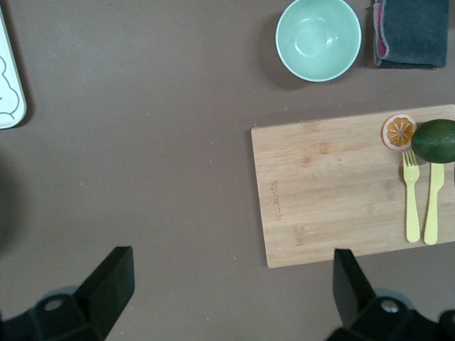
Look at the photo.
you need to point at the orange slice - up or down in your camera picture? Up
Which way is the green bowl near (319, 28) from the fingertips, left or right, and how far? 0.103 metres to the right
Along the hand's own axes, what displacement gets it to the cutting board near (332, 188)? 0.132 metres to the right; 0.074 metres down; 0.377 metres forward
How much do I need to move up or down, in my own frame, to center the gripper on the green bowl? 0.175 metres up
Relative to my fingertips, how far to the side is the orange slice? 0.234 metres to the right
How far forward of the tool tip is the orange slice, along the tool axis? Approx. 0.373 metres
